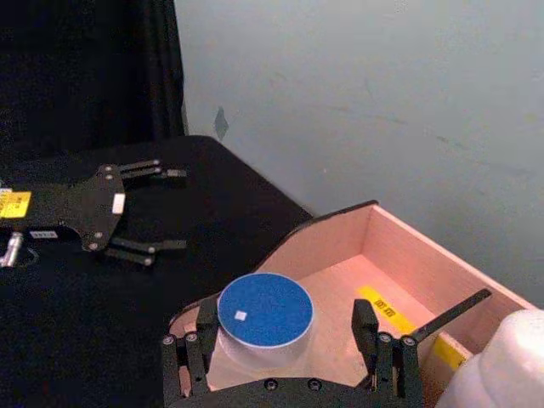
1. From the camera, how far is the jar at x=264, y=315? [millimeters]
176 mm, roughly.
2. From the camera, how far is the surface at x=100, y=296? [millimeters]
365 mm, roughly.
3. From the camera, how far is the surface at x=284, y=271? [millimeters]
268 mm, roughly.
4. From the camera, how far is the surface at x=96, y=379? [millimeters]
287 mm, roughly.
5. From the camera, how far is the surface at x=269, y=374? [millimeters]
172 mm, roughly.
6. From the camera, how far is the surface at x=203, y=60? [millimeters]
723 mm, roughly.
